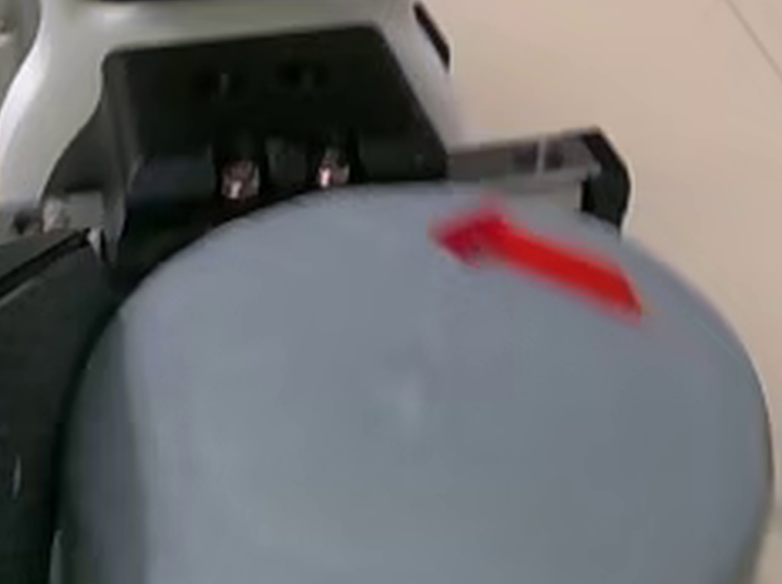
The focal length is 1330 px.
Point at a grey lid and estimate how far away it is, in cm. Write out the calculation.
Location: (417, 508)
Edge pixels: (68, 483), (766, 483)
Size in the image = 766 - 68 = 698 px
Physical size ≈ 4.7 cm
Depth = focal length × physical size / size in the image = 1330 × 4.7 / 698 = 9.0 cm
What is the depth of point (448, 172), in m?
0.150
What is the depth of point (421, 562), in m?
0.080
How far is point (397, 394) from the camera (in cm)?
9.1
